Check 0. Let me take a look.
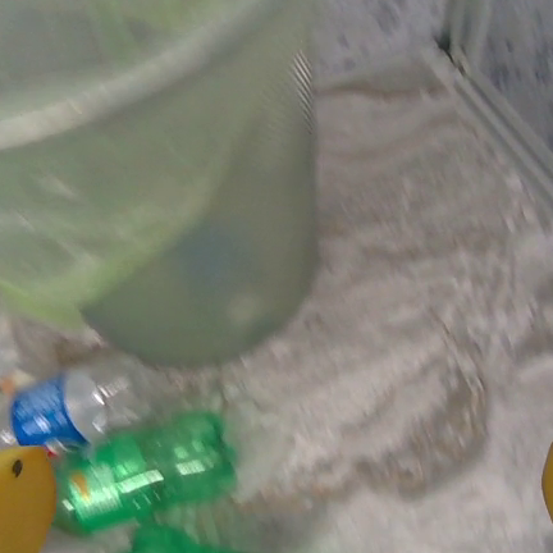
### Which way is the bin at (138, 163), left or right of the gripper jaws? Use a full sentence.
With respect to the fingers, the bin at (138, 163) is located on the left.

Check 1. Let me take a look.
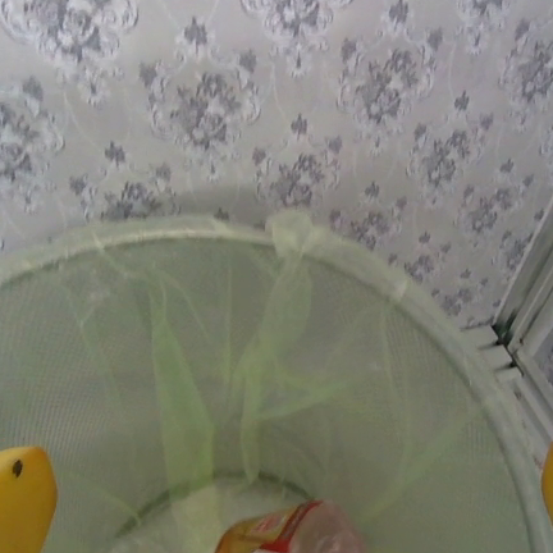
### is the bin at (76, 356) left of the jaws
yes

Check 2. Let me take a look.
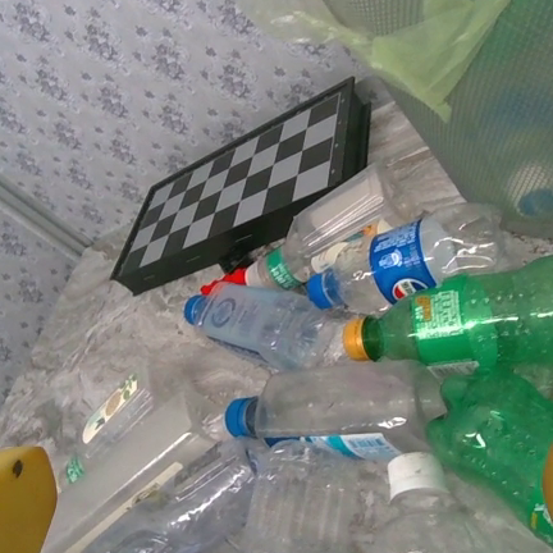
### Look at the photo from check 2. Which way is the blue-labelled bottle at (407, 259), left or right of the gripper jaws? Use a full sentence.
With respect to the fingers, the blue-labelled bottle at (407, 259) is located on the right.

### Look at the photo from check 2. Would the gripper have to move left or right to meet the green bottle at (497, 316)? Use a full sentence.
Measured against the claw, the green bottle at (497, 316) lies right.

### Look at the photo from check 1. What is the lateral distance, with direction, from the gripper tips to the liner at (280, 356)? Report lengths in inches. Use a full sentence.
Taken left-right from the claw, the liner at (280, 356) is located 0.3 inches left.

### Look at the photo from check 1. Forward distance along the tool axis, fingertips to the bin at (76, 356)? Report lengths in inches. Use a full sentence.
Only counting the approach direction, the bin at (76, 356) is forward of the fingertip plane by 6.1 inches.

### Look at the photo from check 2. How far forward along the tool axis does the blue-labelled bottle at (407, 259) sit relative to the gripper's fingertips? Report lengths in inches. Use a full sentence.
The blue-labelled bottle at (407, 259) lies ahead of the gripper tips, along the gripper axis, by 9.7 inches.

